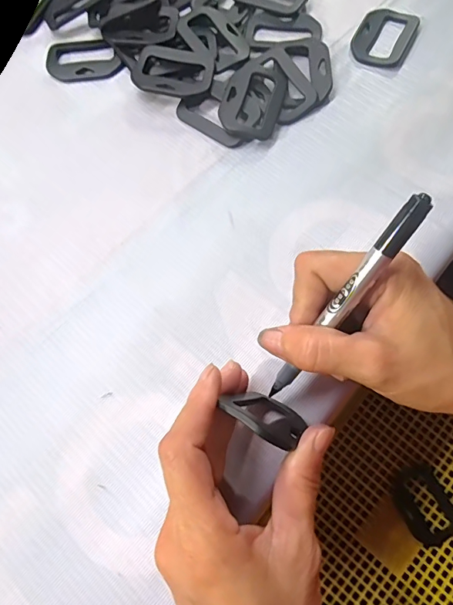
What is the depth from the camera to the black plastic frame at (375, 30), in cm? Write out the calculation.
Edges: (355, 31), (412, 46)
Actual size across the line of sight ≈ 4.6 cm
Size in pixels = √((412 − 355)² + (46 − 31)²) = 59 px
Focal length ≈ 430 px
Depth = focal length × actual size / size in pixels = 430 × 4.6 / 59 = 33.5 cm
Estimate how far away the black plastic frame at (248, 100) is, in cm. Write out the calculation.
Edges: (273, 64), (246, 140)
Actual size across the line of sight ≈ 6.0 cm
Size in pixels = √((273 − 246)² + (140 − 64)²) = 81 px
Depth = focal length × actual size / size in pixels = 430 × 6.0 / 81 = 31.9 cm
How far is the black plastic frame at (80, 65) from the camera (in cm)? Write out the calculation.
Edges: (45, 67), (121, 60)
Actual size across the line of sight ≈ 6.1 cm
Size in pixels = √((121 − 45)² + (67 − 60)²) = 76 px
Depth = focal length × actual size / size in pixels = 430 × 6.1 / 76 = 34.5 cm
